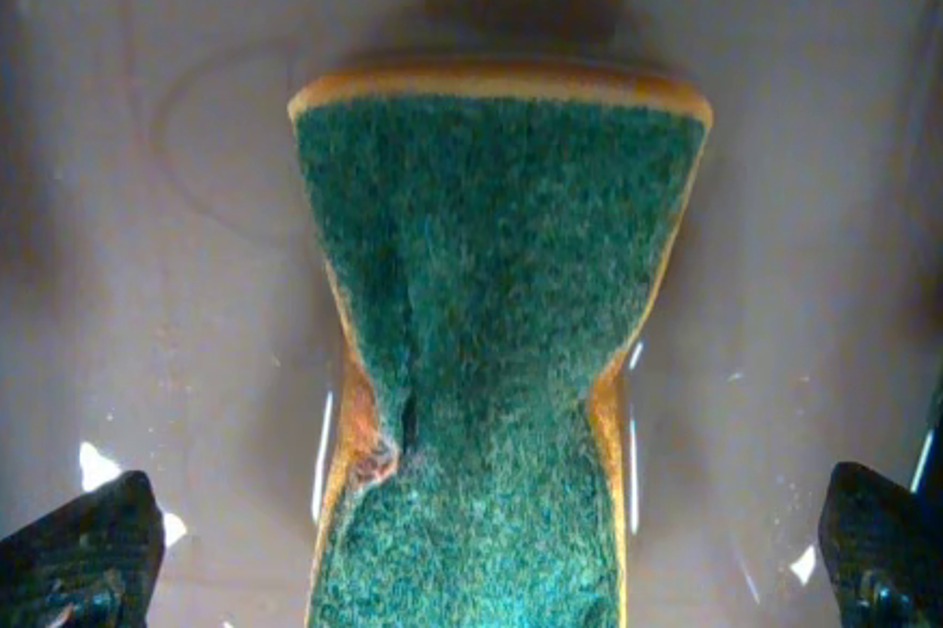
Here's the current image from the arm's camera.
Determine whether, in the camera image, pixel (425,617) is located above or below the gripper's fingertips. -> below
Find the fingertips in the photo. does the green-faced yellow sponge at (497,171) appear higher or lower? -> higher
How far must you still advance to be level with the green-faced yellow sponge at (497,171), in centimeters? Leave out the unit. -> 1.4
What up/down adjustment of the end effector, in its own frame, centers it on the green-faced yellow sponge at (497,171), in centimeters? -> 4.3 up
